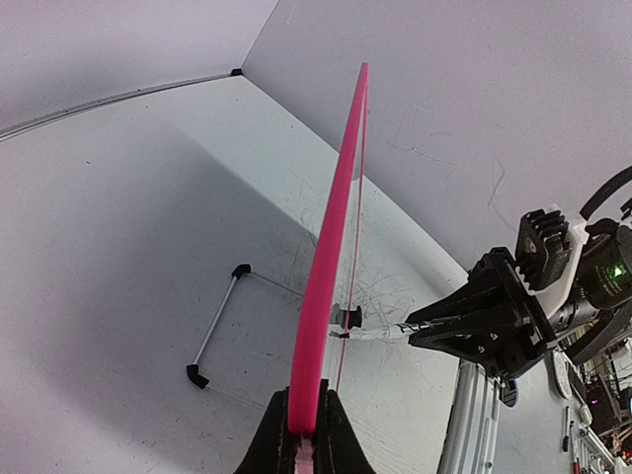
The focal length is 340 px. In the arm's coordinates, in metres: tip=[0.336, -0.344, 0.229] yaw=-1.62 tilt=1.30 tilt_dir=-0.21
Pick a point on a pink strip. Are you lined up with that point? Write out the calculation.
Pink strip: pixel (319, 295)
Going straight down, the gripper lands at: (176, 457)
Gap right in the image ≈ -0.019 m, after correcting for the viewing angle (in raw pixels, the point is right of the landing spot)
Gap up in the image ≈ 0.011 m
Image right, in the arm's axes = (cos(yaw), sin(yaw)) = (cos(-1.62), sin(-1.62)) = (-0.049, -0.999)
Image up, in the arm's axes = (-sin(yaw), cos(yaw)) = (0.999, -0.049)
Move = gap right × image right + gap up × image up = -0.019 × (-0.049, -0.999) + 0.011 × (0.999, -0.049) = (0.012, 0.018) m
Goal = tip + move = (0.336, -0.344) + (0.012, 0.018) = (0.348, -0.326) m
Distance to move = √(0.012² + 0.018²) = 0.022 m
Lined up (within 0.02 m)? 0.022 ≥ 0.02, so no
